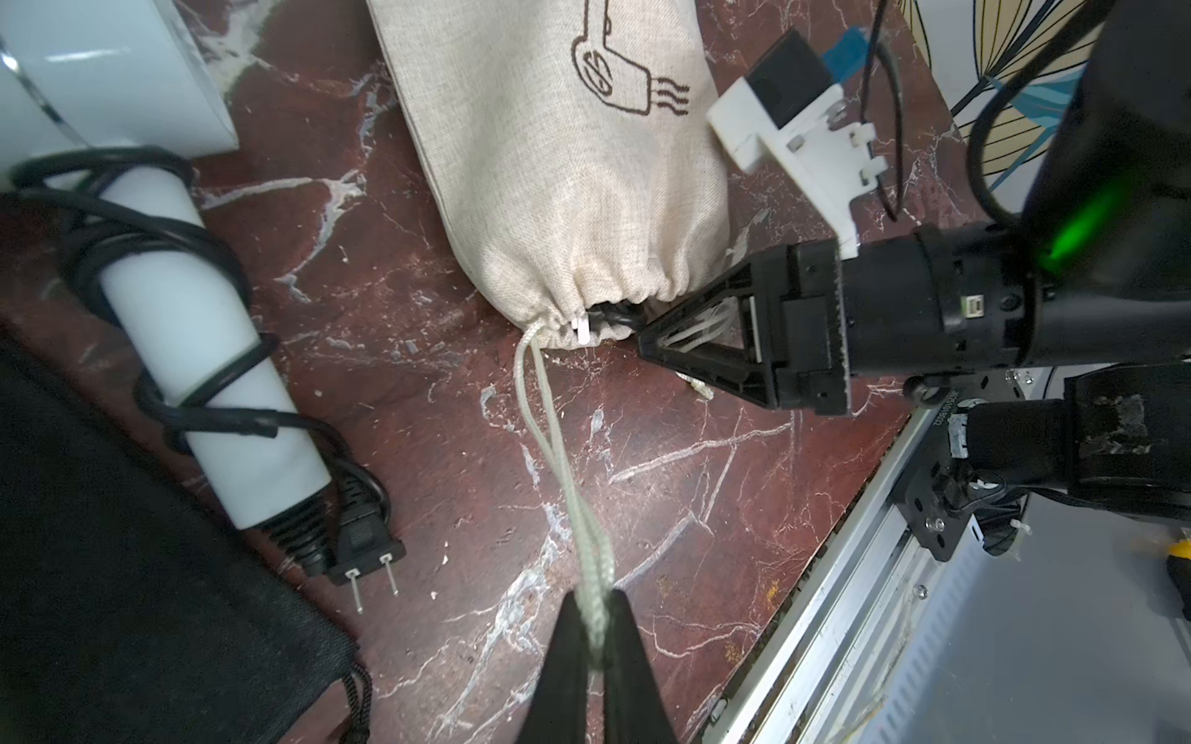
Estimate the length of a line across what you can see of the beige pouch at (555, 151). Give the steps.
Actual size ≈ 13.0 cm
Edges: (430, 184), (705, 114)
Size in the image = √((705 − 430)² + (184 − 114)²) = 284 px
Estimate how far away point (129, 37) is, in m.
0.13
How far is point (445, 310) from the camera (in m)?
0.22
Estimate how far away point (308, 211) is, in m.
0.20
